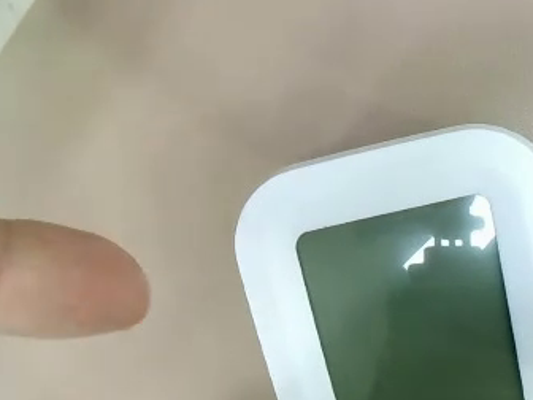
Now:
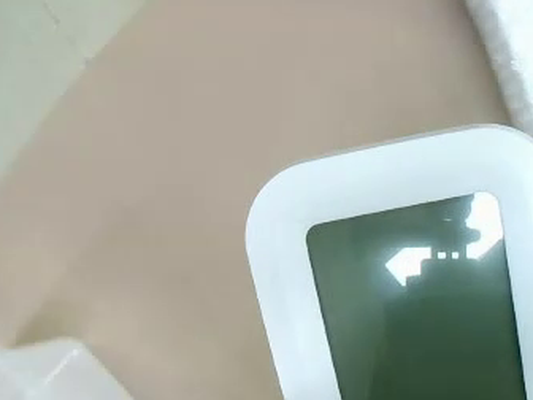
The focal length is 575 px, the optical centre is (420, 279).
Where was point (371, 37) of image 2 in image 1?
[502, 37]
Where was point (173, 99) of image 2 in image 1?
[92, 190]
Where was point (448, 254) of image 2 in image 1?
moved
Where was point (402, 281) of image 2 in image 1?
moved
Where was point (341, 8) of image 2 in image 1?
out of view
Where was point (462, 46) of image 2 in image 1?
out of view
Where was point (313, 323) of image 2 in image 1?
moved
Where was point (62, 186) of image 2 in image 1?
out of view
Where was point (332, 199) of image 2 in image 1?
moved
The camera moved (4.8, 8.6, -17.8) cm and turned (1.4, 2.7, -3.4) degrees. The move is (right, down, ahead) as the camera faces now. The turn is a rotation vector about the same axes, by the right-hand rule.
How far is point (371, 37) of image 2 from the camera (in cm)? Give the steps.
In image 1: (502, 37)
Lens distortion: too large to triangulate
Depth: about 32.5 cm
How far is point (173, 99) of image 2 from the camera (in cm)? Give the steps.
In image 1: (92, 190)
Lens distortion: too large to triangulate
Depth: about 33.6 cm
